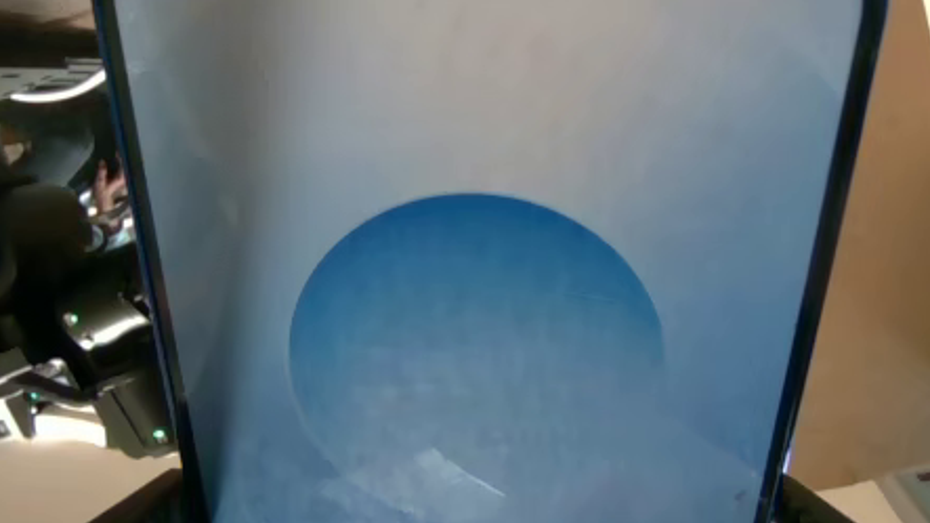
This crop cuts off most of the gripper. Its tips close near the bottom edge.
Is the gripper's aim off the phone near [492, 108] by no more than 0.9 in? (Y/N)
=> N
